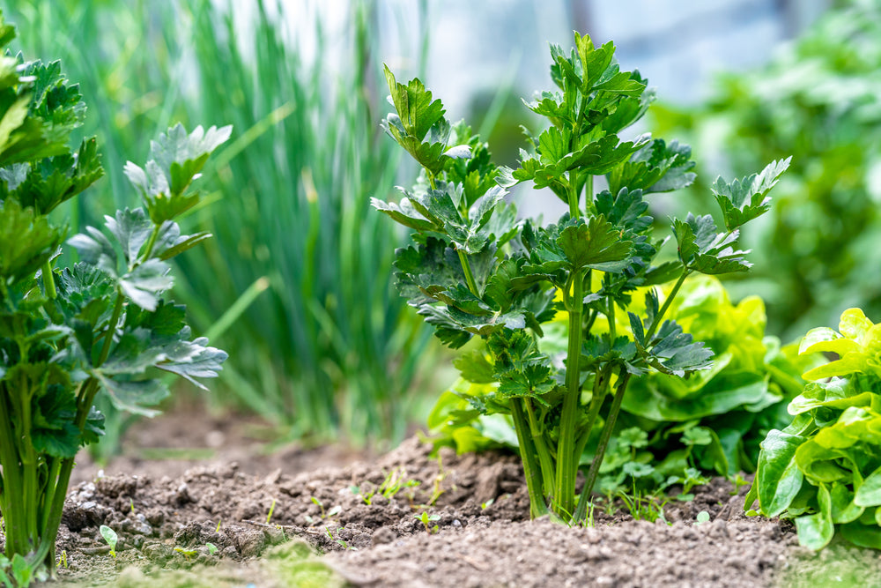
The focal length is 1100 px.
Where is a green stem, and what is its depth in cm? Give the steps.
Pixel: (570, 400)
Endpoints: (565, 515), (579, 270)
Apparent size = √((579 - 565)² + (515 - 270)²) = 245 px
Actual size ≈ 20.7 cm
Depth = focal length · actual size / apparent size = 1100 · 20.7 / 245 = 92.9 cm
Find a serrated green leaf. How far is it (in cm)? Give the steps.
Pixel: (595, 246)
Endpoints: (557, 238), (630, 253)
Apparent size = √((630 - 557)² + (253 - 238)²) = 75 px
Actual size ≈ 5.8 cm
Depth = focal length · actual size / apparent size = 1100 · 5.8 / 75 = 85.1 cm
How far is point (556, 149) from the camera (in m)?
0.871
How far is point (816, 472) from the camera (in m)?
0.897
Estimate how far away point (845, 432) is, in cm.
87.0
